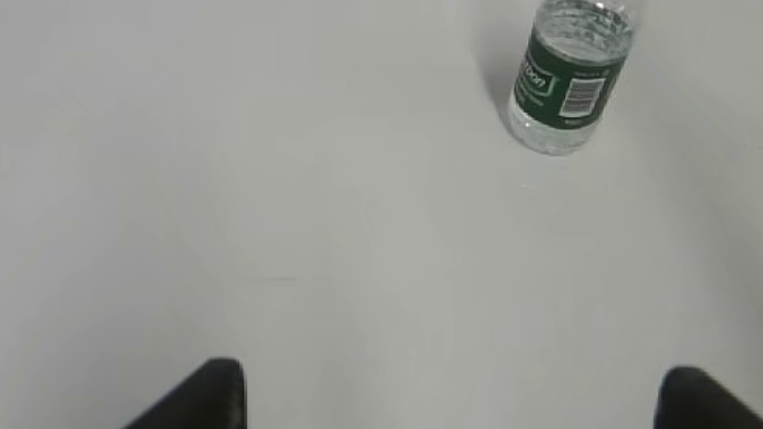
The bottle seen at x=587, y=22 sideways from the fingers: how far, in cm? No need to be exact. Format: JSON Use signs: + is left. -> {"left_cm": -7}
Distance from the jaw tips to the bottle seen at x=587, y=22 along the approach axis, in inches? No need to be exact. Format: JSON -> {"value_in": 13}
